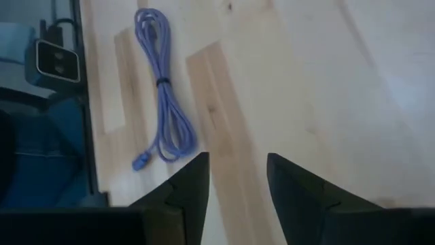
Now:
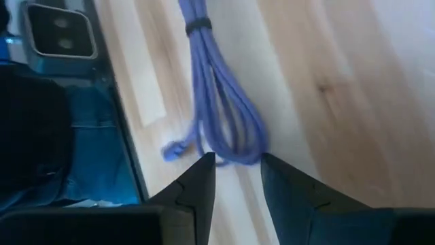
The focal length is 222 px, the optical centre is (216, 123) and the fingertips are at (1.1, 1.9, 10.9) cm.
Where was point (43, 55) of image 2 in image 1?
[41, 73]
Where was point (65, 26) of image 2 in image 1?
[61, 58]
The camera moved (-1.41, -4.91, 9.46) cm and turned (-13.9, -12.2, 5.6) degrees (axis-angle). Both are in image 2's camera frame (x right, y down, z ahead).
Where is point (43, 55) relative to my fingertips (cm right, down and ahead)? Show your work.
Same point in image 1: (41, 73)
Lens distortion: small
Corrected for the turn = (41, 73) rotated by (13.9, 12.2, -5.6) degrees = (92, 38)
Parallax in x = 92 - 43 = 49 px
Pixels from centre = 92 - 216 = -124 px
Depth = (focal length * move right - pixels from centre * move ahead) / parallax = (222 * (-1.41) - (-124) * 9.46) / 49 = (-313.02 - (-1173.04)) / 49 = 860.02 / 49 = 17.6 cm
Right of the camera ~ -13.9 cm
Down from the camera ~ -5.4 cm
Offset = (right, down, depth) - fingertips = (-13.9, -5.4, 17.6) - (1.1, 1.9, 10.9) = (-15.0, -7.3, 6.7) cm
Would closing now pinch that exact spot? no
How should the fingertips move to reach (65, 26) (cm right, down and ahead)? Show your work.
Same point in image 1: (61, 58)
Lens distortion: small
Corrected for the turn = (61, 58) rotated by (13.9, 12.2, -5.6) degrees = (105, 20)
Parallax in x = 105 - 65 = 40 px
Pixels from centre = 105 - 216 = -111 px
Depth = (focal length * move right - pixels from centre * move ahead) / parallax = (222 * (-1.41) - (-111) * 9.46) / 40 = (-313.02 - (-1050.06)) / 40 = 737.04 / 40 = 18.4 cm
Right of the camera = (x - centre x) * depth / focal length = (65 - 216) * 18.4 / 222 = -12.5 cm
Down from the camera = (y - centre y) * depth / focal length = (26 - 123) * 18.4 / 222 = -8.0 cm
Offset = (right, down, depth) - fingertips = (-12.5, -8.0, 18.4) - (1.1, 1.9, 10.9) = (-13.6, -9.9, 7.5) cm
Would closing now pinch that exact spot? no
